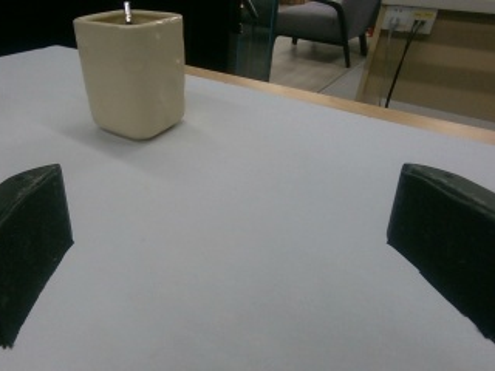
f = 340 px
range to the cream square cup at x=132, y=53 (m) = 0.286
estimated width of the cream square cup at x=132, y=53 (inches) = 3.8
